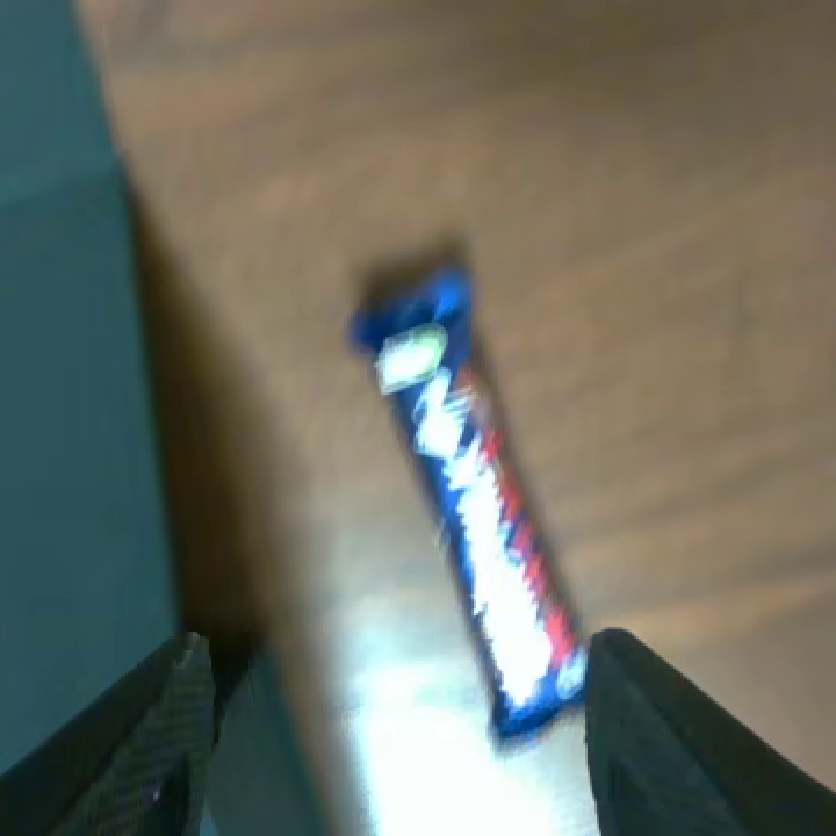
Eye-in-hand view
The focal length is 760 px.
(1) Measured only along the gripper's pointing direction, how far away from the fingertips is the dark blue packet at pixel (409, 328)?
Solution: 0.15 m
